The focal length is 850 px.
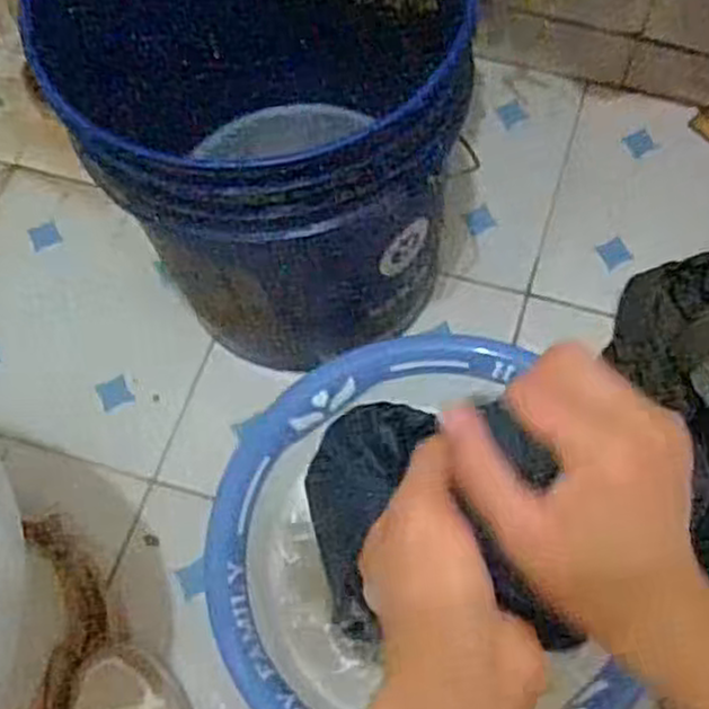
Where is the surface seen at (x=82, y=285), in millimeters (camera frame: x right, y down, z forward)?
(-286, -71, 920)

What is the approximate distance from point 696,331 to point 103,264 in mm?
610

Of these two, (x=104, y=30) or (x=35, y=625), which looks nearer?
(x=104, y=30)

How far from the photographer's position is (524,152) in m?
0.940

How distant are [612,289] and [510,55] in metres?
0.323

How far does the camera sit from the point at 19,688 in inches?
26.59

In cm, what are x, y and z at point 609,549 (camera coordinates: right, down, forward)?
(8.5, 6.5, 27.5)

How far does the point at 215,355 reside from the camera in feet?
2.842

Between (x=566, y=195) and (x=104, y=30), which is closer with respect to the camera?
(x=104, y=30)

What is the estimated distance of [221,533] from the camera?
67.9cm

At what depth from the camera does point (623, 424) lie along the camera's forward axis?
0.278m

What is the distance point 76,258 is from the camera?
3.077ft

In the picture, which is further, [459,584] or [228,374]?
[228,374]

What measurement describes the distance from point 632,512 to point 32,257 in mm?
814

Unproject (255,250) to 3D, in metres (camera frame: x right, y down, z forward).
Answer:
(-0.078, -0.082, 0.690)

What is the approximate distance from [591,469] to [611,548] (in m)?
0.027

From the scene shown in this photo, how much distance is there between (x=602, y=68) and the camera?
98.2 cm

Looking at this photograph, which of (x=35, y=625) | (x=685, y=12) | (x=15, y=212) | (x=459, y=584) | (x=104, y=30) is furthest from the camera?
(x=15, y=212)

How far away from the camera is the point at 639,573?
27.2 cm

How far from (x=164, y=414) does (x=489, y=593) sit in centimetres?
60.9

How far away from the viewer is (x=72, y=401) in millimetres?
854

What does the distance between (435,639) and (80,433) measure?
636 millimetres

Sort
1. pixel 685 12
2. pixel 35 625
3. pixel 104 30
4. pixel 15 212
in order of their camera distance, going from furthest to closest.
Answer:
1. pixel 15 212
2. pixel 685 12
3. pixel 35 625
4. pixel 104 30
